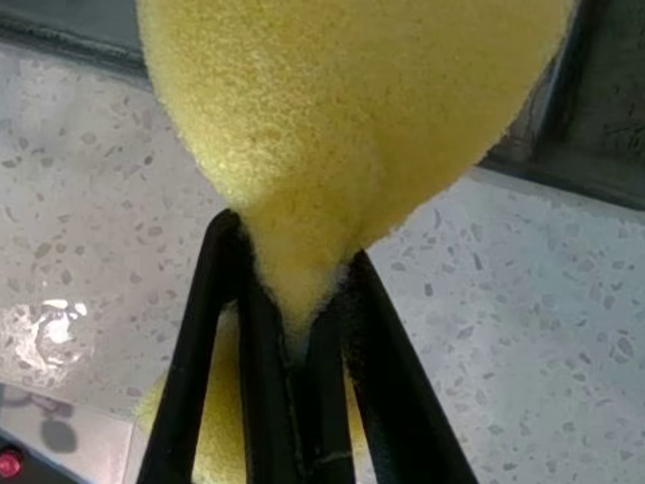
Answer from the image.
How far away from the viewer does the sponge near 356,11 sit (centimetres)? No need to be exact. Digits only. 10
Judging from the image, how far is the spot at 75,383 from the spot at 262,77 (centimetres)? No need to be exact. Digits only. 19
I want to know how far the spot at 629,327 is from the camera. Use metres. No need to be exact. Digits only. 0.26
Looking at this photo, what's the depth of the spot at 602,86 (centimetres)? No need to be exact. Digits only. 42
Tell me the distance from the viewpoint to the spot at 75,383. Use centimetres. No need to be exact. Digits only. 26
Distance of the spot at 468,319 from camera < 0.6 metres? Yes.
